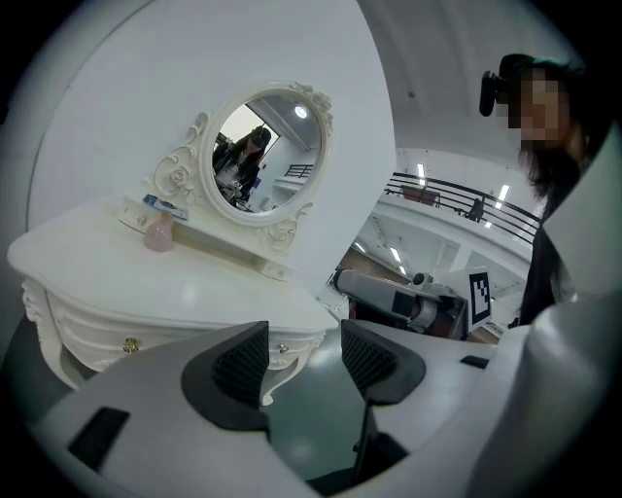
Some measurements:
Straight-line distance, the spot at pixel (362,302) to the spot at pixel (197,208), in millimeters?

595 millimeters or so.

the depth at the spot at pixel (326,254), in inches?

About 39.7 inches from the camera.

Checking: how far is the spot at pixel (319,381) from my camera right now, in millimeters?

That's 1132 millimeters.

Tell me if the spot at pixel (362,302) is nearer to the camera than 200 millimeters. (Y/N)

Y.

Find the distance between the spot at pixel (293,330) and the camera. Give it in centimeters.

It's roughly 39.0 centimeters from the lens.

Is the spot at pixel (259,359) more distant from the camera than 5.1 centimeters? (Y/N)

Y.

